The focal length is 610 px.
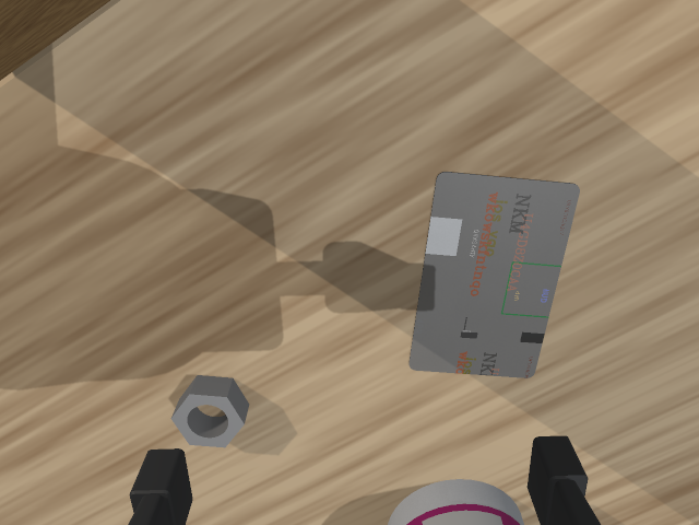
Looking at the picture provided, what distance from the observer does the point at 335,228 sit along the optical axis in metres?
0.231

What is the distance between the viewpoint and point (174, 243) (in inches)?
9.21

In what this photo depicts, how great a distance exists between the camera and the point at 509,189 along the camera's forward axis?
22.3 cm

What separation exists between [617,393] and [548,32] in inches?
6.09

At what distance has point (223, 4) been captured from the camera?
0.200 m

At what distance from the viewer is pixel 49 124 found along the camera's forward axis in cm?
21.6

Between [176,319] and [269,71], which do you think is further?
[176,319]

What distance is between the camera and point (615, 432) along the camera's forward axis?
0.270 meters

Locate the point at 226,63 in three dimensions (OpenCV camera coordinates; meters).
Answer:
(-0.041, -0.067, 0.207)

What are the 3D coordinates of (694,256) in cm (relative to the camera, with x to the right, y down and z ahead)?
(13.5, -0.2, 23.5)

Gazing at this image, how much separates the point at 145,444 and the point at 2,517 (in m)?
0.083

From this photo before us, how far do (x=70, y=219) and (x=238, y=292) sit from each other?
0.220 feet

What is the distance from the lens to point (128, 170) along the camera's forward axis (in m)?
0.223

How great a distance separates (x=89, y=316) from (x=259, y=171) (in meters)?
0.093

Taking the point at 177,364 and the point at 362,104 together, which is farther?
the point at 177,364

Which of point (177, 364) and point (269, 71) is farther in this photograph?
point (177, 364)

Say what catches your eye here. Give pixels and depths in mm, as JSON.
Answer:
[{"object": "card", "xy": [490, 273], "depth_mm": 237}, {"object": "nut", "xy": [204, 423], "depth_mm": 261}]

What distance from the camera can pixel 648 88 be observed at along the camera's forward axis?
0.209m
